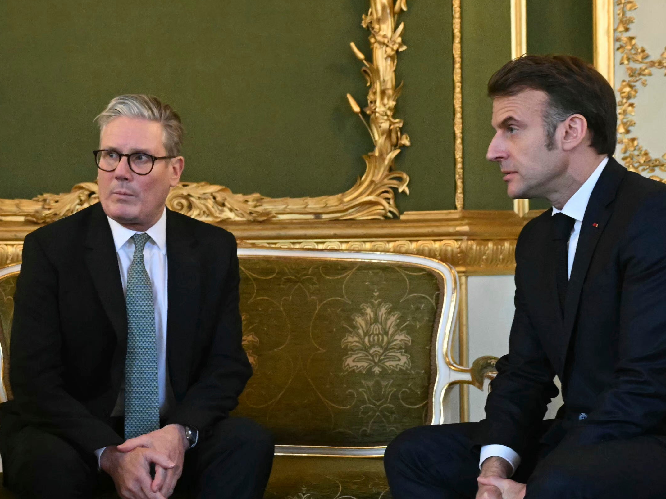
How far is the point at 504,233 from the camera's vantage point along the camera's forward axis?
4.49 meters

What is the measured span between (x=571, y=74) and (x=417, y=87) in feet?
5.19

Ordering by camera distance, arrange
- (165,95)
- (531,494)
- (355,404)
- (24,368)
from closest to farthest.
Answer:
1. (531,494)
2. (24,368)
3. (355,404)
4. (165,95)

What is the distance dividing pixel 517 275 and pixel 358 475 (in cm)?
61

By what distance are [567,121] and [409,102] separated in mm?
1598

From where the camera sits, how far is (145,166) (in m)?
3.29

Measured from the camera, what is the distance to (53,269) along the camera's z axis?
328 centimetres

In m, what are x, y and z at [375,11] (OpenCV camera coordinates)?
(0.13, -0.74, 4.49)

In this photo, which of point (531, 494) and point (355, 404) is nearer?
point (531, 494)

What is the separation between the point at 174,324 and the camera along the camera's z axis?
3.30 meters

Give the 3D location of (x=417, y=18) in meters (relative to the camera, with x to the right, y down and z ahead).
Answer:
(0.26, -0.72, 4.53)

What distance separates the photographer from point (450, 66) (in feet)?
14.9

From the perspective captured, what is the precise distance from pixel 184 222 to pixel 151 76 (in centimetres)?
110

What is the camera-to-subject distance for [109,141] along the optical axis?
3280 mm

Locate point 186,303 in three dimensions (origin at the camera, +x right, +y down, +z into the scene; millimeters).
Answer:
(-345, 127, 3323)

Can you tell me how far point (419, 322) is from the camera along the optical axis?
382 cm

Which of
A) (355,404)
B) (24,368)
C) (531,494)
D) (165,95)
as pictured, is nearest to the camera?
(531,494)

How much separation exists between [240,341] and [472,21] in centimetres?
159

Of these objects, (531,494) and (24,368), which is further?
(24,368)

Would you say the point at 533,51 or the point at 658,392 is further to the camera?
the point at 533,51

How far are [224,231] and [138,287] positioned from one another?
28 centimetres

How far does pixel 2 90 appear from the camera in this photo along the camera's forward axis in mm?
4295

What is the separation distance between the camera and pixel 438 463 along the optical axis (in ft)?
9.67
